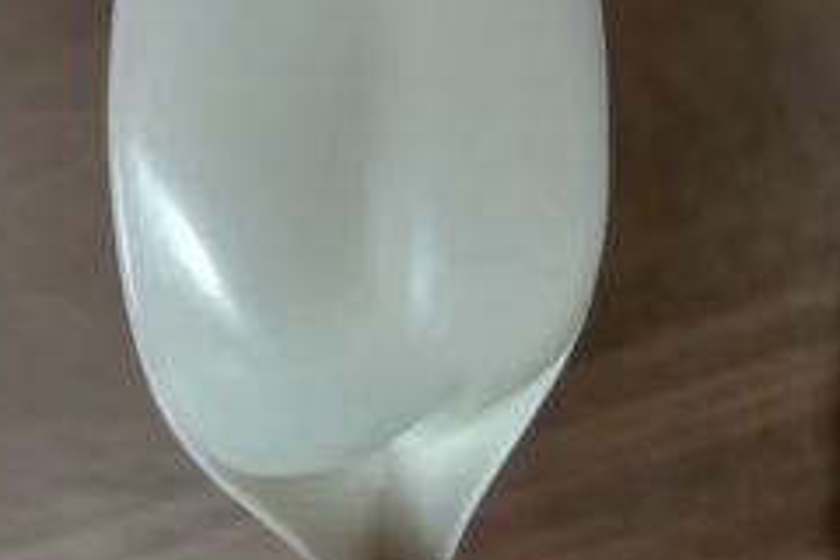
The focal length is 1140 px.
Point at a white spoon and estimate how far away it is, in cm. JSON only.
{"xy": [355, 15], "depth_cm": 9.2}
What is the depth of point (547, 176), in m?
0.097
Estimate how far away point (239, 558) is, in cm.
12.1
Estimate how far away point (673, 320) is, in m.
0.108
